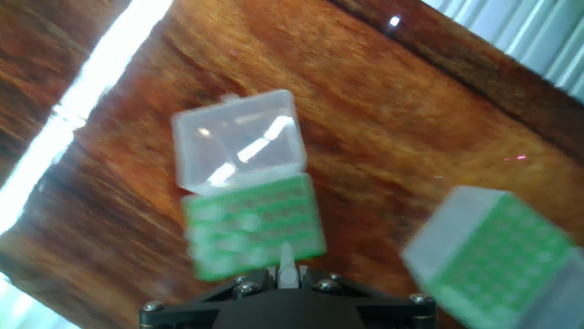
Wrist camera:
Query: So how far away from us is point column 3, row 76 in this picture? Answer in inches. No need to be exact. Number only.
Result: 22
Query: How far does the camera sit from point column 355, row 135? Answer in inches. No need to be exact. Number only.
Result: 21
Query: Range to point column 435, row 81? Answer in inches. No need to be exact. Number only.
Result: 21
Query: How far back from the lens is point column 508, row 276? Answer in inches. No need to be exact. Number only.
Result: 16
